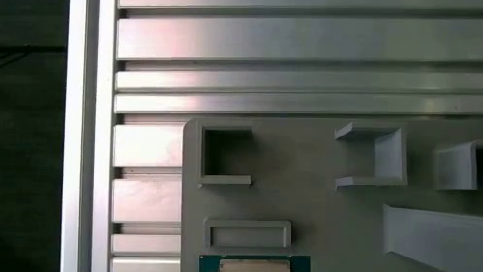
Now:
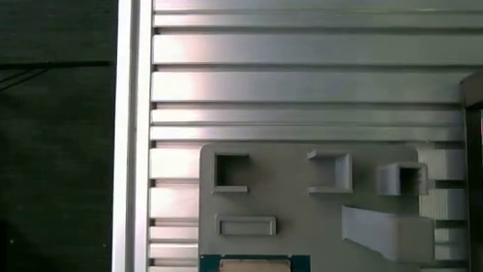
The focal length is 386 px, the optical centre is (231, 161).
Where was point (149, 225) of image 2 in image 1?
[112, 232]
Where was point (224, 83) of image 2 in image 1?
[217, 35]
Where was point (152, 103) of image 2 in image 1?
[118, 62]
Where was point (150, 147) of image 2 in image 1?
[115, 123]
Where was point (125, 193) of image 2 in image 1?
[78, 187]
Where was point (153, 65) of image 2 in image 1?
[119, 10]
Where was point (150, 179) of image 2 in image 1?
[114, 168]
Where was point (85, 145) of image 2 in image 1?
hidden
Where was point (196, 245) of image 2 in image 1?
[177, 260]
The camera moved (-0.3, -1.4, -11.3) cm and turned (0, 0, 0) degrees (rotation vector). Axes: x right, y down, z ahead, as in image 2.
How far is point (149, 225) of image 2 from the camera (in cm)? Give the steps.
Match in image 1: (112, 232)
Lens distortion: small
Without the rotation = (112, 232) rotated by (0, 0, 0) degrees = (112, 232)
Parallax in x = 112 − 149 = -37 px
Pixels from centre = 112 − 231 = -119 px
Depth = (focal length × move right − pixels from centre × move ahead) ÷ parallax = (386 × (-0.3) − (-119) × (-11.3)) ÷ (-37) = (-115.8 − 1344.7) ÷ (-37) = -1460.5 ÷ (-37) = 39.5 cm
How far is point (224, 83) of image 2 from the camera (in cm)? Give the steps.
Match in image 1: (217, 35)
Lens distortion: small
Without the rotation = (217, 35) rotated by (0, 0, 0) degrees = (217, 35)
Parallax in y = 35 − 83 = -48 px
Pixels from centre = 35 − 161 = -126 px
Depth = (focal length × move down − pixels from centre × move ahead) ÷ parallax = (386 × (-1.4) − (-126) × (-11.3)) ÷ (-48) = (-540.4 − 1423.8) ÷ (-48) = -1964.2 ÷ (-48) = 40.9 cm
